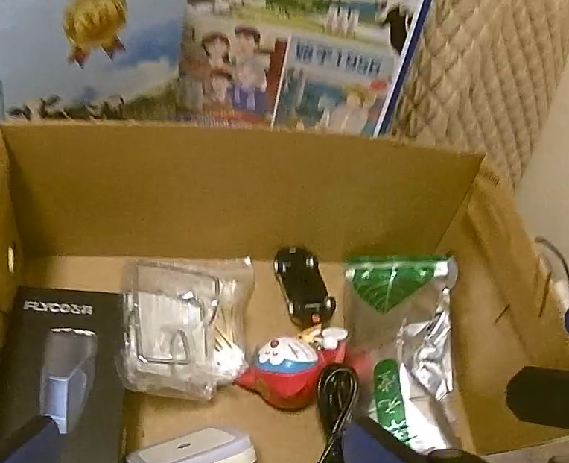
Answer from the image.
- what depth is the small black toy car at (304,287) at
- 407 mm.
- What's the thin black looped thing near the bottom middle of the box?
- a coiled cable
- Find the depth of the spot at pixel (376,274).
- It's roughly 430 mm from the lens.
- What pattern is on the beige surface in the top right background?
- quilted diamond pattern
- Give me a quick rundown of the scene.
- An open cardboard box holds a mix of small items, including a black FLYCO box, a bag of cotton swabs, a black toy car, a red cartoon figure, a coiled black cable and a green and silver packet. Colourful printed packaging stands behind the box, next to a beige quilted surface.
- Work out how far the point at (191,451) is from the camera's viewpoint.
- That's 290 mm.
- whats closer to the camera the cardboard box at (220,190) or the black shaver box at (64,369)
- The black shaver box sits closer.
